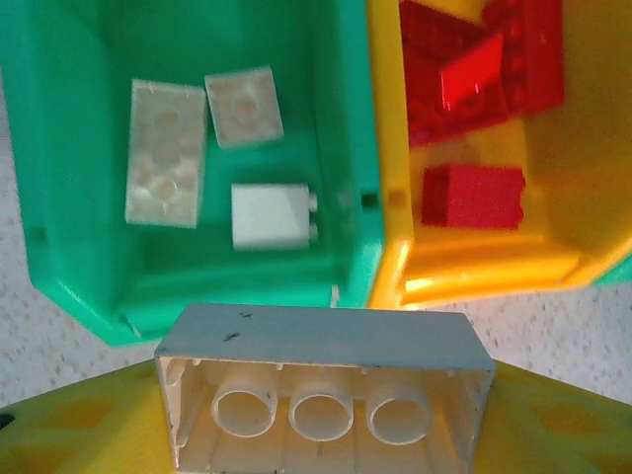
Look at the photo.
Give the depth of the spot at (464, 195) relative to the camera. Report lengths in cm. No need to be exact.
19
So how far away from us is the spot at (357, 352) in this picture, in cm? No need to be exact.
8
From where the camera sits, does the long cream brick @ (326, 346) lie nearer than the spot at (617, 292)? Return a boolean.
true
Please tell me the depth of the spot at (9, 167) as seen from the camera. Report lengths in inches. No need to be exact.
8
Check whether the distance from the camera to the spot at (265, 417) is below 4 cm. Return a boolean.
false
